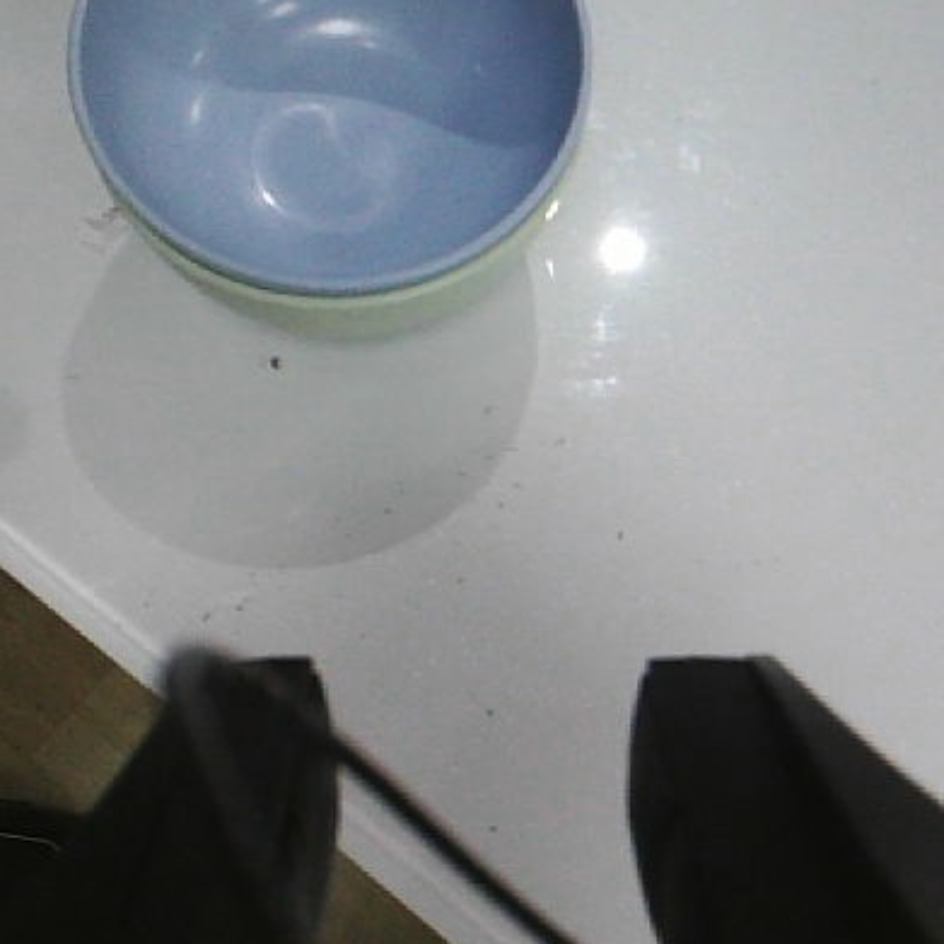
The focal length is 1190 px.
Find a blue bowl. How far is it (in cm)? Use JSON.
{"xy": [329, 68], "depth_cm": 37.0}
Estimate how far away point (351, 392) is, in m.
0.352
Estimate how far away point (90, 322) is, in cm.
36.1
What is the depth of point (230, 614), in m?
0.324
